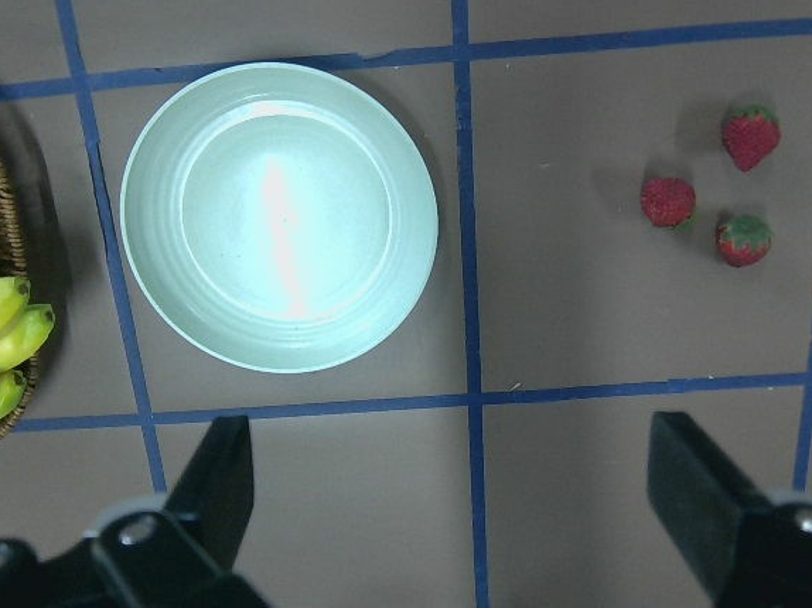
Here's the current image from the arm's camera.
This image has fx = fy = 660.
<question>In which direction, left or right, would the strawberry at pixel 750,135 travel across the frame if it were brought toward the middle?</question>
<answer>left</answer>
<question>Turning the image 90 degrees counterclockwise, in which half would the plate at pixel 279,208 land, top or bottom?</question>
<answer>bottom</answer>
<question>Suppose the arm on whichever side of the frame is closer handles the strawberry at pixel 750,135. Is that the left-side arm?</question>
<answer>no</answer>
